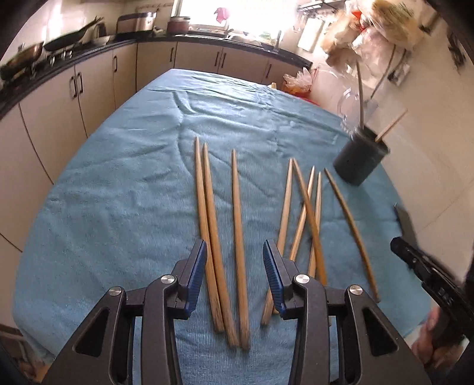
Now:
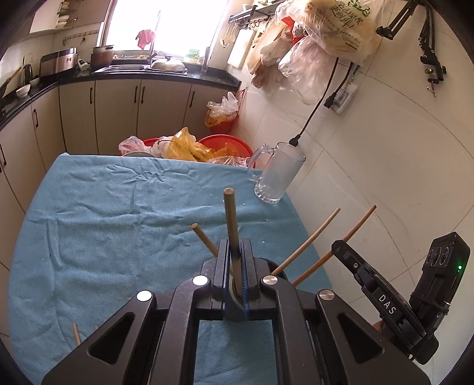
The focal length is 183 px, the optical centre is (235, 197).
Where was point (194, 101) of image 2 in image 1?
[270, 73]
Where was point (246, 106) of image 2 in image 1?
[317, 82]
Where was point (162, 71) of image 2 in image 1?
[241, 43]
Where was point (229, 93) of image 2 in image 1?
[304, 68]
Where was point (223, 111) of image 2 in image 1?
[298, 83]
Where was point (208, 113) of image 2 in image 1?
[284, 83]
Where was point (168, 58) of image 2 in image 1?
[245, 34]
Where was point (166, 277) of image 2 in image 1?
[296, 139]
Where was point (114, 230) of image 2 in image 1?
[247, 107]
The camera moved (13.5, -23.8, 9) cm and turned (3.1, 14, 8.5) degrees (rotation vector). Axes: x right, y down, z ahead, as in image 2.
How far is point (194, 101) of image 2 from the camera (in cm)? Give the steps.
Same point in image 1: (270, 73)
Lens distortion: too large to triangulate
Depth by eye ≈ 117.8 cm
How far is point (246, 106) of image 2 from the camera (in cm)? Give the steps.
Same point in image 1: (317, 82)
Lens distortion: too large to triangulate
Depth by eye ≈ 106.3 cm
